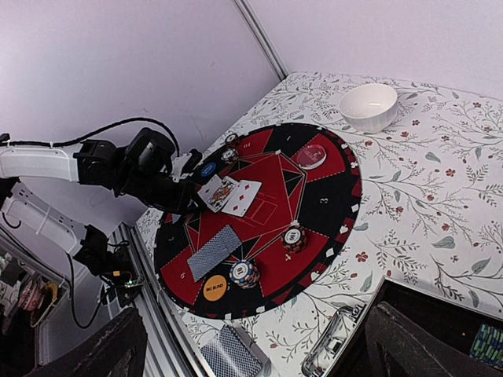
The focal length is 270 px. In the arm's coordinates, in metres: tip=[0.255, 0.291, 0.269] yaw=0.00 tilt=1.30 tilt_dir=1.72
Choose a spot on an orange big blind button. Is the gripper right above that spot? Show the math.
Orange big blind button: at (215, 287)
Where the gripper would land: (358, 369)
Gap right in the image: about -0.209 m
Gap up in the image: about 0.169 m
Image right, in the arm's axes = (cos(yaw), sin(yaw)) = (cos(0.00), sin(0.00)) = (1.000, 0.000)
Image up, in the arm's axes = (-sin(yaw), cos(yaw)) = (0.000, 1.000)
Move = gap right * image right + gap up * image up = -0.209 * (1.000, 0.000) + 0.169 * (0.000, 1.000) = (-0.209, 0.169) m
Goal = tip + move = (0.255, 0.291) + (-0.209, 0.169) = (0.046, 0.460) m
Length of the move = sqrt((-0.209)^2 + 0.169^2) = 0.269 m
Lined up (within 0.02 m)? 0.269 >= 0.02, so no
